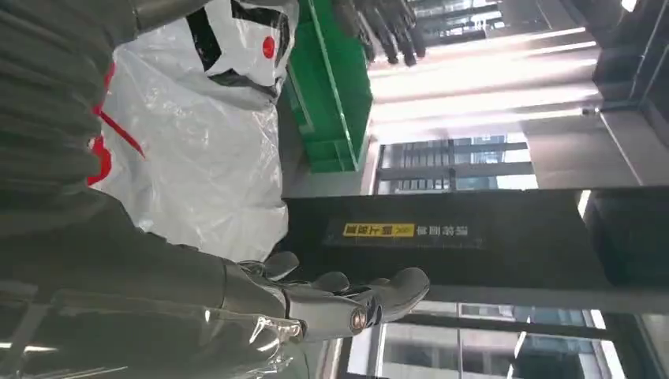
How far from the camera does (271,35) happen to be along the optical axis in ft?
0.992

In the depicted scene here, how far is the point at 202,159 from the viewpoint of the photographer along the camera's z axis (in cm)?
28.2

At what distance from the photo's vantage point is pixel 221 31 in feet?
0.846

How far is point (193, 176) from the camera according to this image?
0.903 ft

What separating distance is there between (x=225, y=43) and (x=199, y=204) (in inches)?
5.07

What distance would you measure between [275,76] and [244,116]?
0.051 meters

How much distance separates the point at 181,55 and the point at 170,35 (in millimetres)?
15

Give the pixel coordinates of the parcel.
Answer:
(197, 118)

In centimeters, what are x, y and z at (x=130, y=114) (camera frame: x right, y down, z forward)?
(-13.8, -5.2, 22.8)

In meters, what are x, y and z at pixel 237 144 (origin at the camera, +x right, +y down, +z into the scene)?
(-0.091, -0.044, 0.316)

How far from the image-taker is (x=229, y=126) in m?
0.306

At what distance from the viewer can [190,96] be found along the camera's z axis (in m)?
0.268

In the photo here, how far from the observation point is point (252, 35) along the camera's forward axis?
0.283 meters

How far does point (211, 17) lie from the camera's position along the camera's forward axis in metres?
0.246
